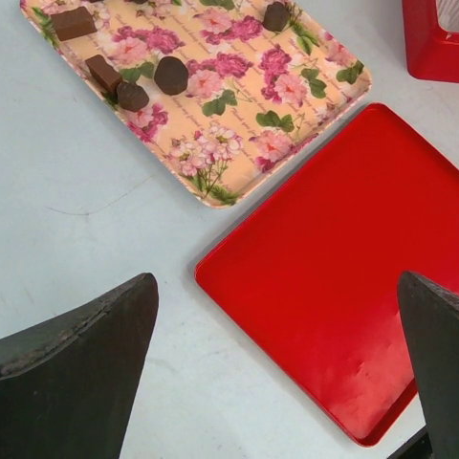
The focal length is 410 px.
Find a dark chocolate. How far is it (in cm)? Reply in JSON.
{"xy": [171, 74], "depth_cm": 37.4}
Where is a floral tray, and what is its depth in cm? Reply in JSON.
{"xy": [275, 85], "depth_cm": 40.4}
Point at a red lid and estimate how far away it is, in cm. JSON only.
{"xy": [377, 214], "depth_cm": 37.9}
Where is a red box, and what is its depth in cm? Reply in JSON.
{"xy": [450, 56], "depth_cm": 39.4}
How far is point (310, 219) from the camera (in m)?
0.371
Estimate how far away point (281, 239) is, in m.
0.362
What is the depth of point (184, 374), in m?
0.325
